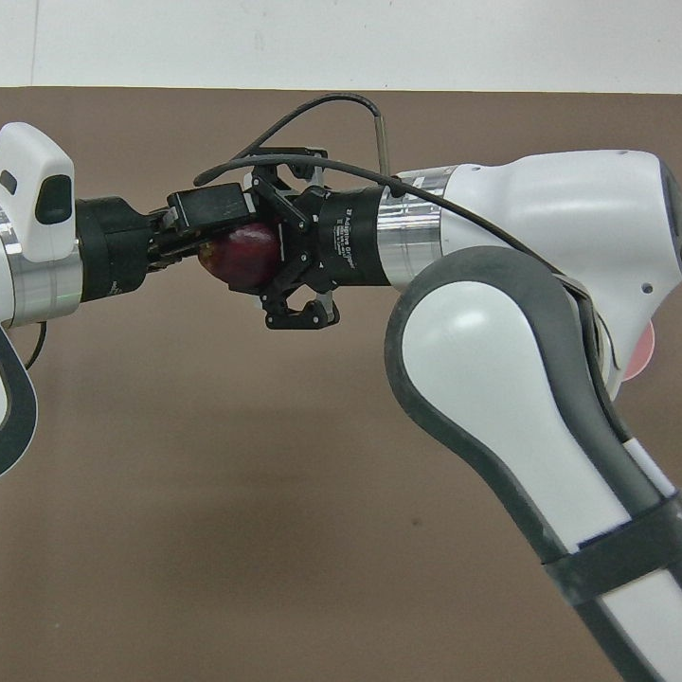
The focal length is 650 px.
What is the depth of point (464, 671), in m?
0.824
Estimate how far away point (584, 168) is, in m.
0.375
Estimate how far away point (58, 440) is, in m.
0.859
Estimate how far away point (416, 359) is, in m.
0.322
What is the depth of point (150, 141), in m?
0.924
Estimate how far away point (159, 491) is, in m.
0.854
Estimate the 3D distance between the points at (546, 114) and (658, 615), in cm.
81.5
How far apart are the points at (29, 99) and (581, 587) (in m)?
0.937
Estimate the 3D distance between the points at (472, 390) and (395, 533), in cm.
58.8
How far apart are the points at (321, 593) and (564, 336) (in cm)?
64.1
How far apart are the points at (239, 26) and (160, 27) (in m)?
0.115
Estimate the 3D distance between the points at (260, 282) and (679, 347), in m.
0.648
